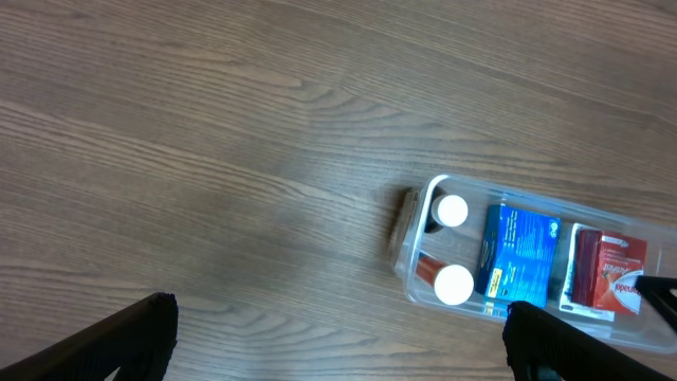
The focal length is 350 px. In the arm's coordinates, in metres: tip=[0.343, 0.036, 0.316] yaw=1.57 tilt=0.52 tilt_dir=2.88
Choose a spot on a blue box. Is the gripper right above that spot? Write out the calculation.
Blue box: pixel (520, 231)
Where the gripper would land: (301, 230)
Error right in the picture: about 0.261 m
Error up in the picture: about 0.001 m
Picture right, in the arm's axes = (cos(yaw), sin(yaw)) = (cos(1.57), sin(1.57)) = (0.001, 1.000)
Picture up, in the arm's axes = (-sin(yaw), cos(yaw)) = (-1.000, 0.001)
Move = error right * picture right + error up * picture up = 0.261 * (0.001, 1.000) + 0.001 * (-1.000, 0.001) = (-0.001, 0.261) m
Target = tip + move = (0.343, 0.036) + (-0.001, 0.261) = (0.342, 0.297) m
Distance to move = sqrt((-0.001)^2 + 0.261^2) = 0.261 m
Lined up (within 0.02 m)? 0.261 >= 0.02, so no
